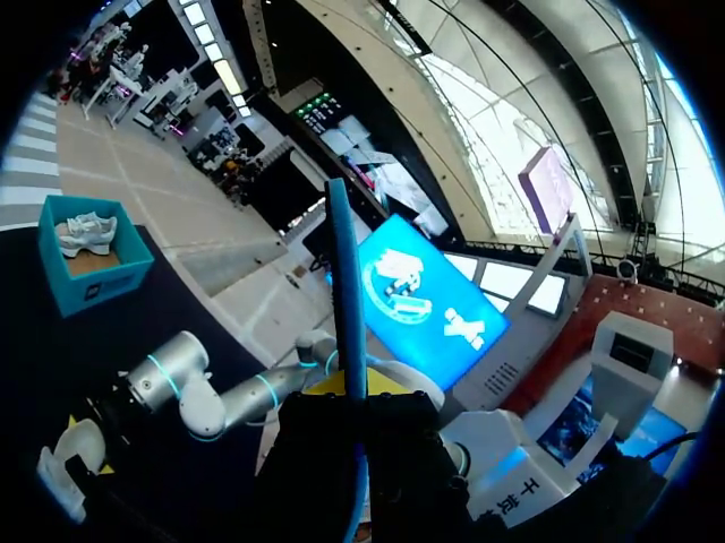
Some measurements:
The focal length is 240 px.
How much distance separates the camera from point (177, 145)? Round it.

449 cm

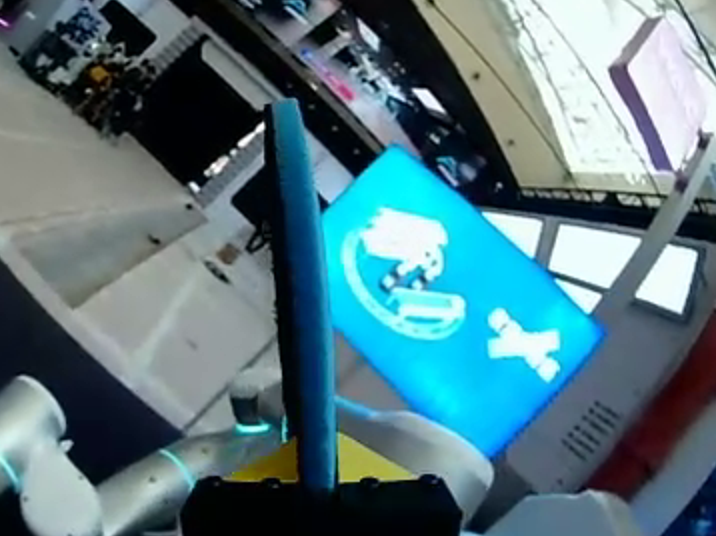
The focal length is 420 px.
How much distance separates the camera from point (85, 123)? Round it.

539 cm

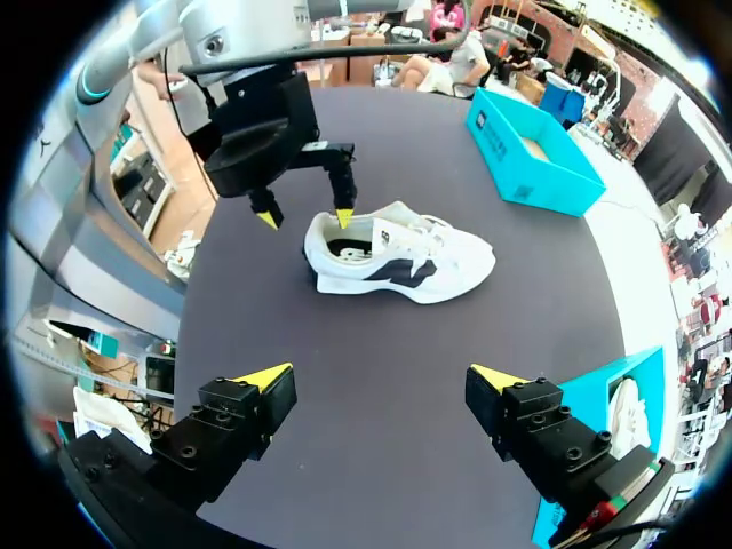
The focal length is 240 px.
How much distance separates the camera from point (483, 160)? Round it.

54 cm

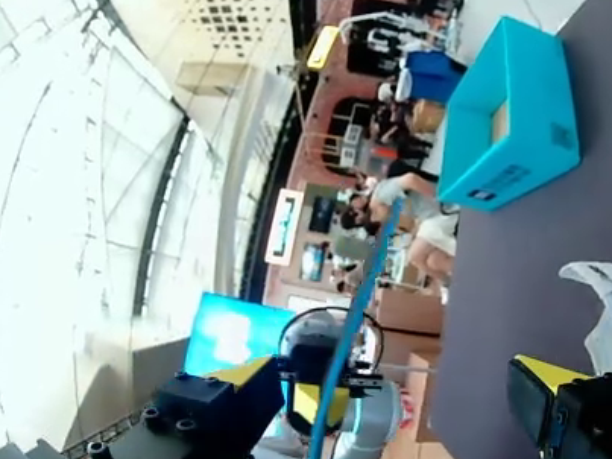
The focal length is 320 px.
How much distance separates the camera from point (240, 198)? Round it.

652 cm

